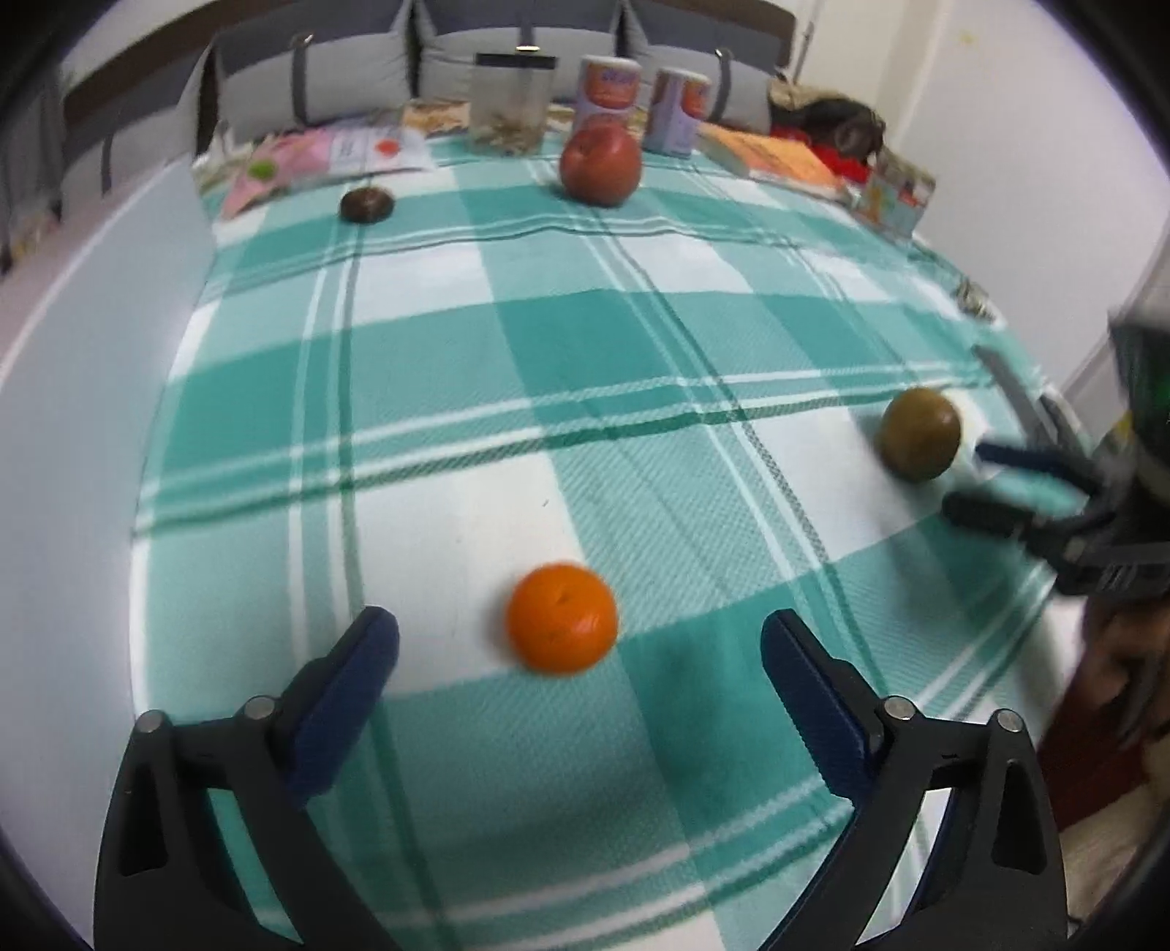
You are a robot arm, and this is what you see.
The estimated depth of the orange from the camera is 11.7 cm.
Edge to edge, the orange spans 3.2 cm.
A straight line from the red apple at x=600, y=164 to the small dark fruit at x=367, y=205 would be 17.2 cm long.
